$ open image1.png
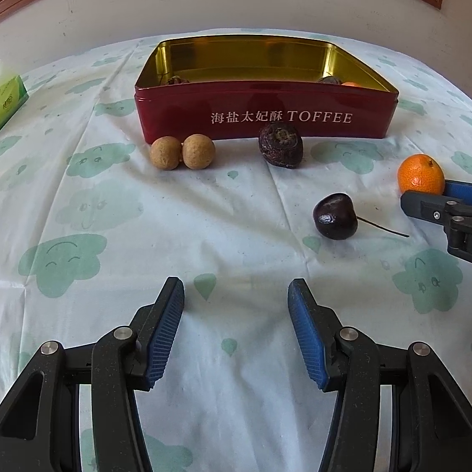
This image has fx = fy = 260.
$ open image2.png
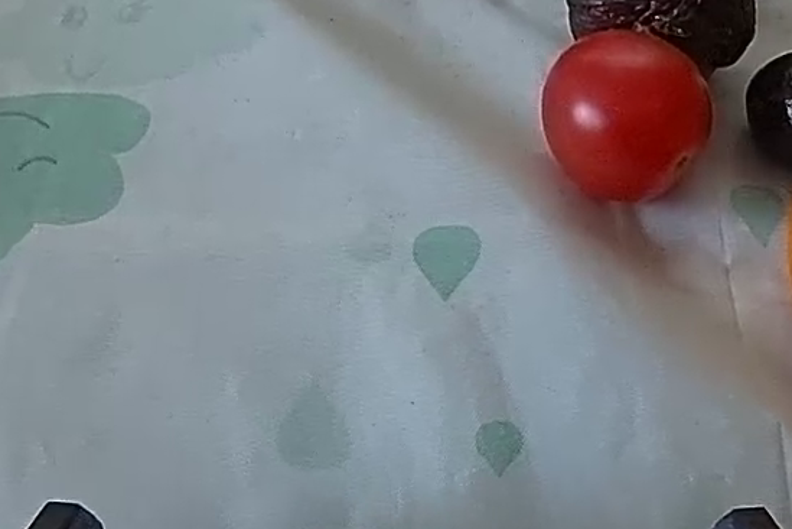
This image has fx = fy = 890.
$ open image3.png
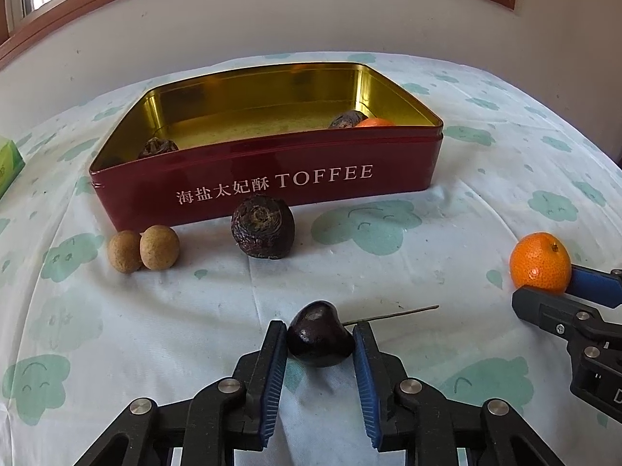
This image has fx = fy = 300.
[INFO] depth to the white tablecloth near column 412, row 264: 6.2 inches
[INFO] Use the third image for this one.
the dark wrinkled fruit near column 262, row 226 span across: 1.3 inches
